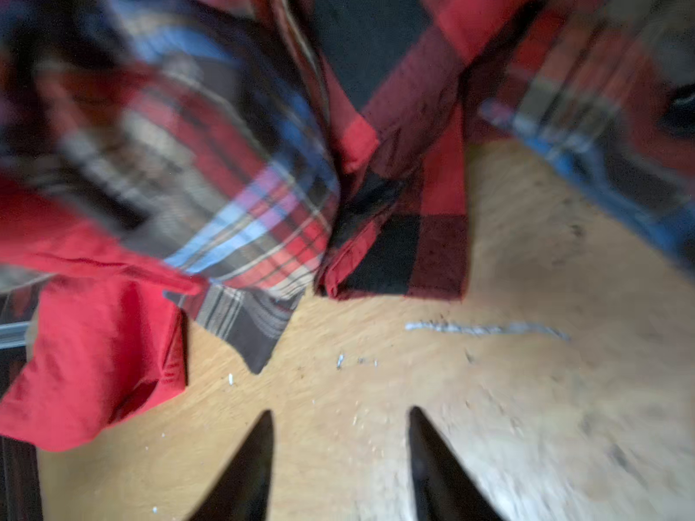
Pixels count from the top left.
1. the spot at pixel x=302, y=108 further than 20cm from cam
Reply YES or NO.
NO
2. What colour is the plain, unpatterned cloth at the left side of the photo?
Bright red
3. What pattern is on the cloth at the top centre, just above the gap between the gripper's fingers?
Large red and black checks
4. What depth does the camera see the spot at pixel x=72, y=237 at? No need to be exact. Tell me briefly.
Along the camera's viewing axis, the spot at pixel x=72, y=237 is 10cm out.
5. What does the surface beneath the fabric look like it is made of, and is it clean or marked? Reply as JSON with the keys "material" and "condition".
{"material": "wood", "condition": "marked"}
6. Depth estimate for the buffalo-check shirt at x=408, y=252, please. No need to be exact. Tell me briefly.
Along the camera's viewing axis, the buffalo-check shirt at x=408, y=252 is 13cm out.
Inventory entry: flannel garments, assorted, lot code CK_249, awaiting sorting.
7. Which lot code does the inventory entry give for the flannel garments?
The lot code for the flannel garments is CK_249.
